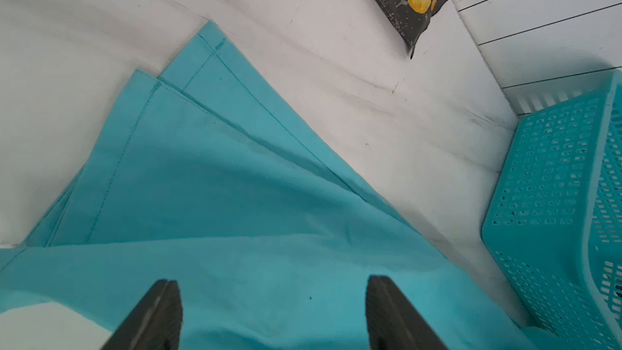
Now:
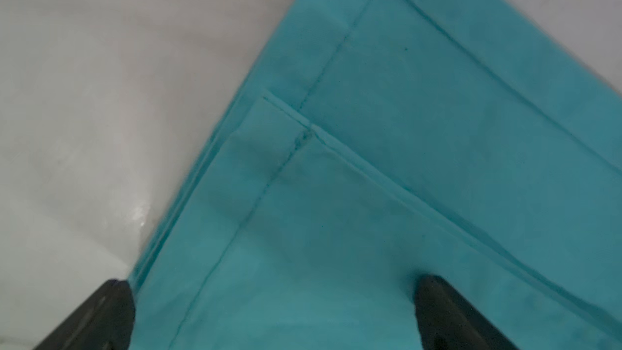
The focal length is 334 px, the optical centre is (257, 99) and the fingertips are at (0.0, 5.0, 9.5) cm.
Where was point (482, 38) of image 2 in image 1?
[247, 80]
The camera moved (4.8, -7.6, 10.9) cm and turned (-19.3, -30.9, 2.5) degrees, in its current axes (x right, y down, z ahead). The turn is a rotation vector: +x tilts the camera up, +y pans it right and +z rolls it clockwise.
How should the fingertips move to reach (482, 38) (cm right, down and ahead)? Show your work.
Match in image 1: (247, 80)
Lens distortion: small
With the camera's turn undone = (247, 80) rotated by (19.3, 30.9, -2.5) degrees = (450, -60)
Parallax in y = -60 - 38 = -98 px
Pixels from centre = -60 - 99 = -159 px
Depth = (focal length · move down - pixels from centre · move ahead) / parallax = (334 · (-7.6) - (-159) · 10.9) / (-98) = (-2538.4 - (-1733.1)) / (-98) = -805.3 / (-98) = 8.2 cm
Right of the camera = (x - centre x) · depth / focal length = (482 - 257) · 8.2 / 334 = 5.5 cm
Down from the camera = (y - centre y) · depth / focal length = (38 - 99) · 8.2 / 334 = -1.5 cm
Offset = (right, down, depth) - fingertips = (5.5, -1.5, 8.2) - (0.0, 5.0, 9.5) = (5.5, -6.5, -1.3) cm
Between the fingers? no
